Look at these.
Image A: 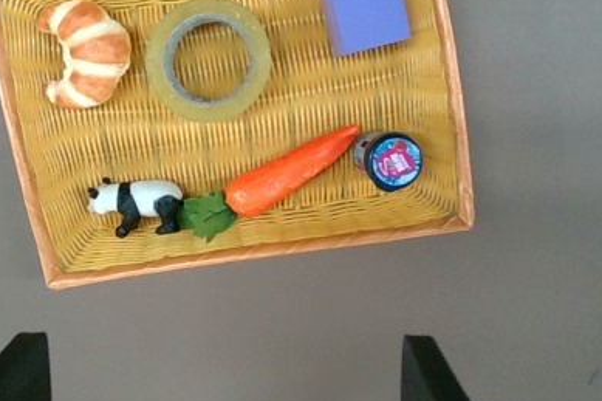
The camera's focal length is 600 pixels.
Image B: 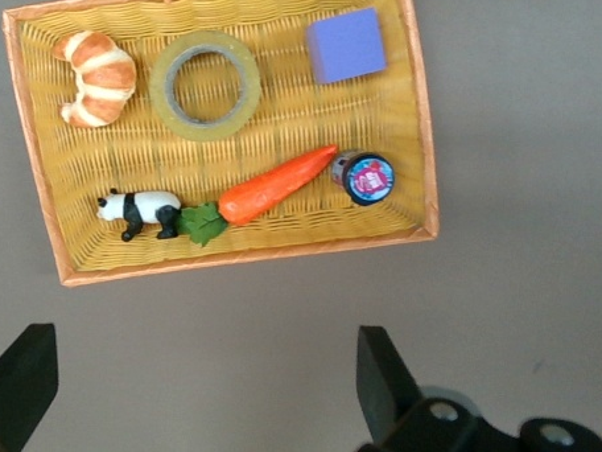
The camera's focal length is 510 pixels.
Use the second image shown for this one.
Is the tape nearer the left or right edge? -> left
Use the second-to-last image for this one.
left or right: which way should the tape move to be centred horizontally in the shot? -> right
